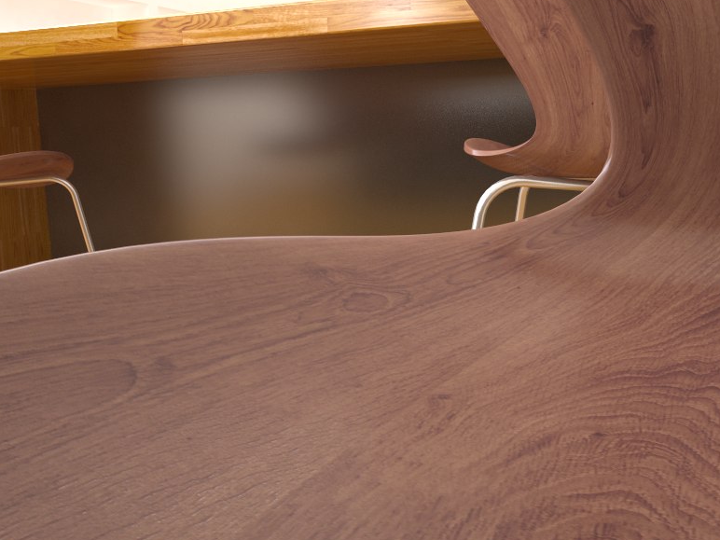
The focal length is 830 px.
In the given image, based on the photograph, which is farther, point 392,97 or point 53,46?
point 392,97

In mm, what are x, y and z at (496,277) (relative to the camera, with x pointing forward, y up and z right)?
(247, -2, 41)

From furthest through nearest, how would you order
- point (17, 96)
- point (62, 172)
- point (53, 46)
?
point (17, 96), point (62, 172), point (53, 46)

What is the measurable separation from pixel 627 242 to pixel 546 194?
5.35ft

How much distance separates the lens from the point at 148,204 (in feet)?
7.22

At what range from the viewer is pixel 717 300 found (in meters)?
0.23

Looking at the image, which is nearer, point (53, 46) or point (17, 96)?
point (53, 46)

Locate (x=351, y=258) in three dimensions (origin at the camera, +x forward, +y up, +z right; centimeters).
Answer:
(24, 0, 0)

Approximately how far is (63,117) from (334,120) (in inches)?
31.5

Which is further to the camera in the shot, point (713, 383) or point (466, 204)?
point (466, 204)

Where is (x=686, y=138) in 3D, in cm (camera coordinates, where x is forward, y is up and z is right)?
(25, 4, 10)

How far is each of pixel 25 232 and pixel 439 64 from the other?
1214 mm

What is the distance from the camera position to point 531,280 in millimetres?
246

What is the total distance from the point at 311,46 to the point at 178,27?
22 cm

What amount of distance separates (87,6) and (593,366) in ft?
13.9

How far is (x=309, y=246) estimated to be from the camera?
24 centimetres

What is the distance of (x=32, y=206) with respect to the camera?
2264mm

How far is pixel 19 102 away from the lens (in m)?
2.21

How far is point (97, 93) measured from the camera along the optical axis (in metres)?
2.20

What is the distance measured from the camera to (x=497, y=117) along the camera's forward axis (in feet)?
6.05

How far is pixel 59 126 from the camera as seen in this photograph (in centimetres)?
226

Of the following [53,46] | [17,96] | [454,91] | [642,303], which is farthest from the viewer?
[17,96]

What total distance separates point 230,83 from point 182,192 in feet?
1.04
